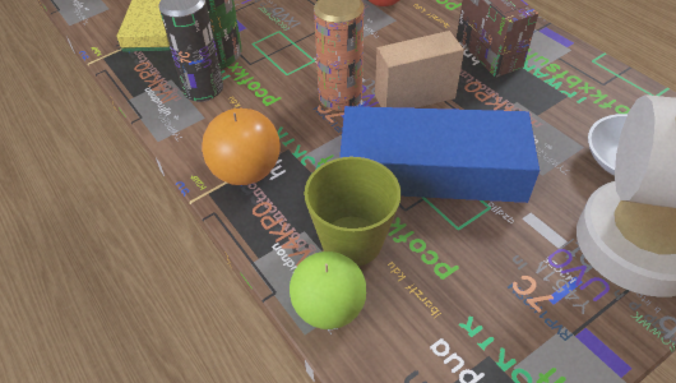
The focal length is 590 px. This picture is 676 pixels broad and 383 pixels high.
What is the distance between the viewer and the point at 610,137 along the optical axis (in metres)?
0.672

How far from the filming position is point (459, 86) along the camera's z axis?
742mm

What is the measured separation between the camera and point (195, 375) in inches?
51.16

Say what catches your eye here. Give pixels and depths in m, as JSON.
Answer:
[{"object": "box", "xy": [447, 151], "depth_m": 0.606}]

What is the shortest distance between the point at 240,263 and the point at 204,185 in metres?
0.113

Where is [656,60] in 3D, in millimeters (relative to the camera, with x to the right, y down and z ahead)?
(972, -404, 1935)

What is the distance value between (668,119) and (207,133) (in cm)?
40.6

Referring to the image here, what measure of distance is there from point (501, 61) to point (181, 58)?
0.382 m

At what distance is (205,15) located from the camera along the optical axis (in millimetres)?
654

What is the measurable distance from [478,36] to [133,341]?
40.83 inches

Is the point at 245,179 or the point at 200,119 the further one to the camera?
the point at 200,119

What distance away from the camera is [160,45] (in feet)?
2.604

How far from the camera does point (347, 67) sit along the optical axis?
66.3 centimetres

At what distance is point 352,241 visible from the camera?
0.532 m

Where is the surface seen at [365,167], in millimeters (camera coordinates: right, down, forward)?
(25, -23, 570)

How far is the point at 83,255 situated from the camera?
1.498m
